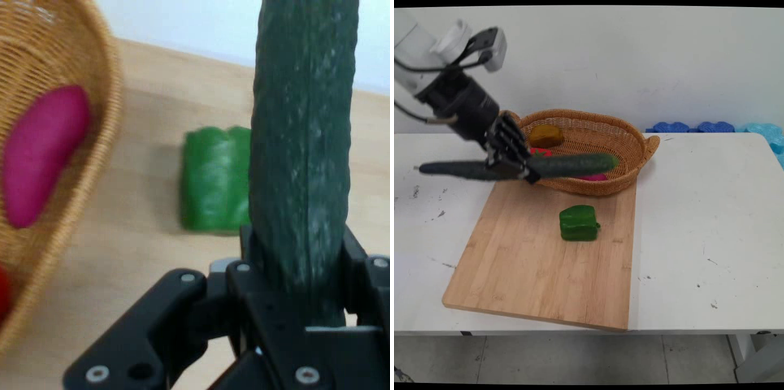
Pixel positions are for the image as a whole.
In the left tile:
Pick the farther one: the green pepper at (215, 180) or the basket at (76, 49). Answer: The basket.
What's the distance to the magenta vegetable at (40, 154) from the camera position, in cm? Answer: 36 centimetres.
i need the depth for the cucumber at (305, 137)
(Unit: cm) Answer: 16 centimetres.
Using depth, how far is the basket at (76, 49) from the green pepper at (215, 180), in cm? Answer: 17 centimetres.
